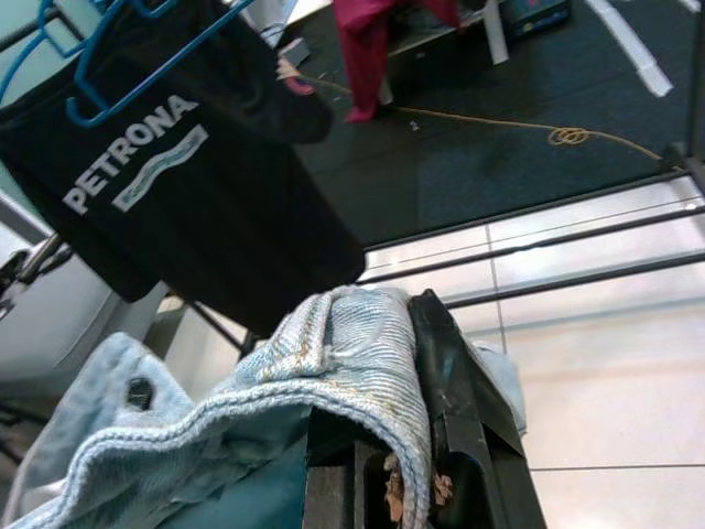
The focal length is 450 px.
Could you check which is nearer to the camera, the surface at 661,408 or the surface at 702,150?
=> The surface at 661,408 is the nearer one.
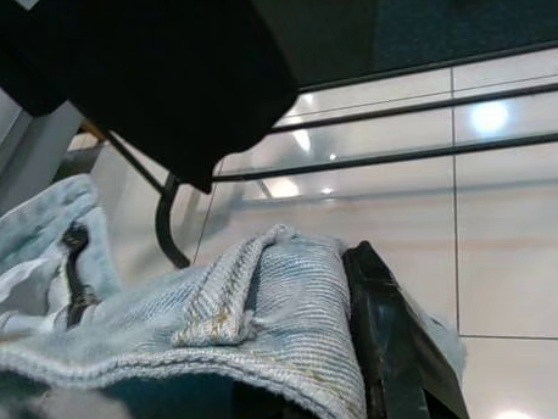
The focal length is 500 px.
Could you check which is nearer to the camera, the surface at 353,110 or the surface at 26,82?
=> The surface at 26,82 is the nearer one.
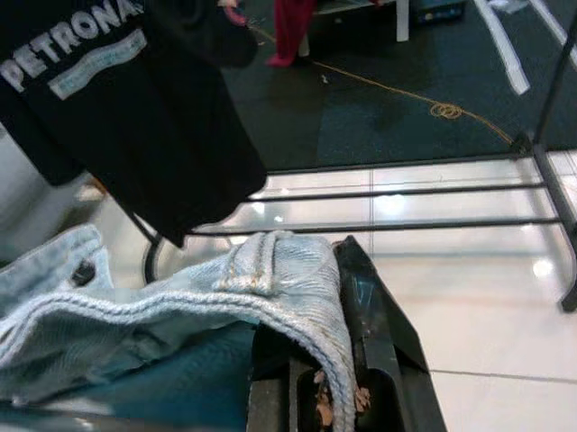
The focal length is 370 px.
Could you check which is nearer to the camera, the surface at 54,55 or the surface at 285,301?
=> The surface at 285,301 is the nearer one.
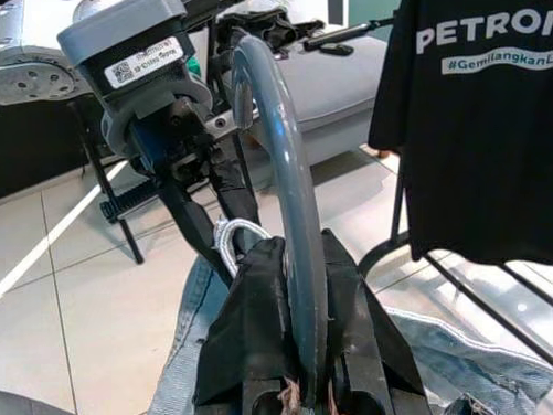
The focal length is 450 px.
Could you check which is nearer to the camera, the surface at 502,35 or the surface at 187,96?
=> The surface at 187,96 is the nearer one.
